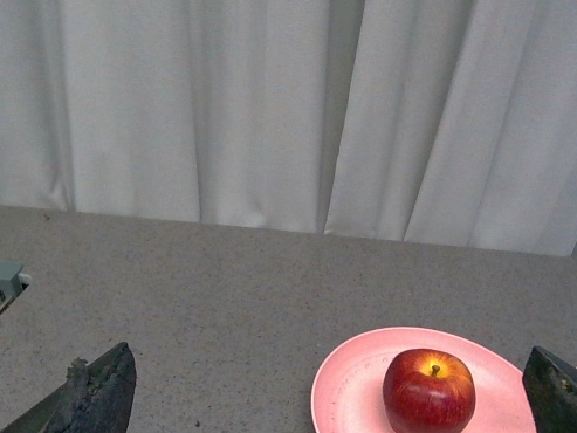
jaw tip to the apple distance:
0.309 m
